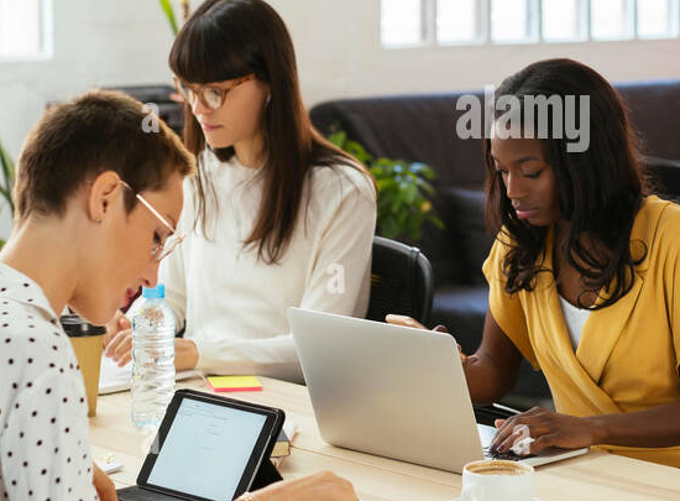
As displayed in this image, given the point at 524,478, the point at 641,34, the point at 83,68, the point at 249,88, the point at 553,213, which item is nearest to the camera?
the point at 524,478

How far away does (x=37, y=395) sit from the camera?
186 centimetres

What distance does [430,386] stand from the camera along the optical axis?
2.44 meters

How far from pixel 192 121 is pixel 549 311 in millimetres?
1004

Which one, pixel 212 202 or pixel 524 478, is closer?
pixel 524 478

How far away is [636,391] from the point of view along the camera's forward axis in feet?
9.28

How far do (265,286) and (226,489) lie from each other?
44.2 inches

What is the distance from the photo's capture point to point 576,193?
2.78 meters

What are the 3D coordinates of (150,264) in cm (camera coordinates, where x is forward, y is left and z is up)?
(213, 22, -2)

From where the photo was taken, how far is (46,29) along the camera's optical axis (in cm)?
551

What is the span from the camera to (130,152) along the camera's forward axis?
2026 mm

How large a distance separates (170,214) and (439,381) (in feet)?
1.70

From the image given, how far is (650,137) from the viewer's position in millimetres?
6846

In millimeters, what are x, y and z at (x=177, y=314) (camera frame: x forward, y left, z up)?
(3642, 324, -128)

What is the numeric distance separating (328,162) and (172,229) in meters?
1.30

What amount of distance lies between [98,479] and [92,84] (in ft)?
10.8

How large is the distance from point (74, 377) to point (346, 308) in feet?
4.62

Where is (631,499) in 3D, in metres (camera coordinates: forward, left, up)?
(2.35, -0.38, -0.33)

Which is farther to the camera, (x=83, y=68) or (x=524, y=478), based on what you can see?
(x=83, y=68)

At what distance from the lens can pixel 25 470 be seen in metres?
1.86

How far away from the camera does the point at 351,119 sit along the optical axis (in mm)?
5948

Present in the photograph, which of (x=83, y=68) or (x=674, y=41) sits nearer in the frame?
(x=83, y=68)

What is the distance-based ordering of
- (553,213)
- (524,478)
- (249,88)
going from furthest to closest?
(249,88) > (553,213) > (524,478)
